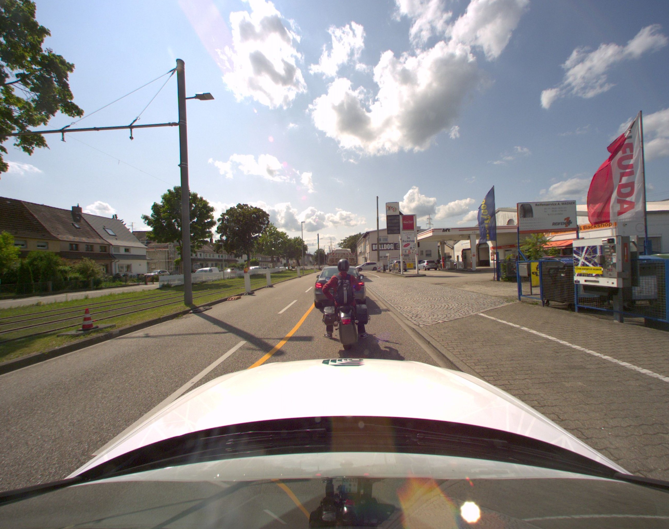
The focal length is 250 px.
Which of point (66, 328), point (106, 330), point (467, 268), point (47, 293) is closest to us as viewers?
point (106, 330)

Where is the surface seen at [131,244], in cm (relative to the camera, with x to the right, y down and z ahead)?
(-3296, -325, 4139)

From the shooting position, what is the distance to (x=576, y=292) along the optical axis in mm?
6126

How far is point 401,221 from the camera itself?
25.4m

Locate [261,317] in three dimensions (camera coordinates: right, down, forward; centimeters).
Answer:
(-217, 155, 750)

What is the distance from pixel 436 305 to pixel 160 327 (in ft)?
27.0

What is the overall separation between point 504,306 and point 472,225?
937 inches

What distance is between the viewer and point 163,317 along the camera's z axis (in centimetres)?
805

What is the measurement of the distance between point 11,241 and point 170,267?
2705 centimetres

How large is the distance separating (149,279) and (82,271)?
1142 centimetres

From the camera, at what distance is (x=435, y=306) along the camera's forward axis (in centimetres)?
799

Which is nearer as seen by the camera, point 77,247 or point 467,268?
point 467,268

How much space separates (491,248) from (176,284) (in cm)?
4040

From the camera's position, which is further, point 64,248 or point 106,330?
point 64,248

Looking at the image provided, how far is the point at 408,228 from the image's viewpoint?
25364mm

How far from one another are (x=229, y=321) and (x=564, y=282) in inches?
361

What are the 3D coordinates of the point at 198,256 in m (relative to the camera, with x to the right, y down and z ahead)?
(-31.92, -1.83, 59.88)

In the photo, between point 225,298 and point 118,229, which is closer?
point 225,298

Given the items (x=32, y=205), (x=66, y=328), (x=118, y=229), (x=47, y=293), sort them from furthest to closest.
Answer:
(x=118, y=229)
(x=32, y=205)
(x=47, y=293)
(x=66, y=328)

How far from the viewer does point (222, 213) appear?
135 feet

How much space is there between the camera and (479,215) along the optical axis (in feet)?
54.8

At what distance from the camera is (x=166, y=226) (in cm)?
2309

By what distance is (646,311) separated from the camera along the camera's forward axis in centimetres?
474
